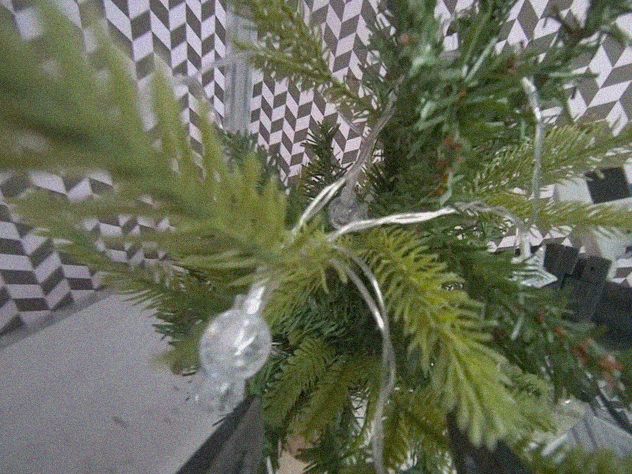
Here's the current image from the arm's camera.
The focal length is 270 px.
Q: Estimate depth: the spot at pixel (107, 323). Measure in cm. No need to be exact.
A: About 37 centimeters.
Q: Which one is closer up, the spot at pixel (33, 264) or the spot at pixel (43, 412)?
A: The spot at pixel (43, 412).
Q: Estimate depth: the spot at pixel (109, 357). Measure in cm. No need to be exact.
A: About 33 centimeters.
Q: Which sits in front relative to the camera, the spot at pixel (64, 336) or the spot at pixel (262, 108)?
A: The spot at pixel (64, 336).
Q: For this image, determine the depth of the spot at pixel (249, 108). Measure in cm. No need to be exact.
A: About 54 centimeters.
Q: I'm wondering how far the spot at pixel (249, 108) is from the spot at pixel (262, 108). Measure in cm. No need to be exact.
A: About 3 centimeters.
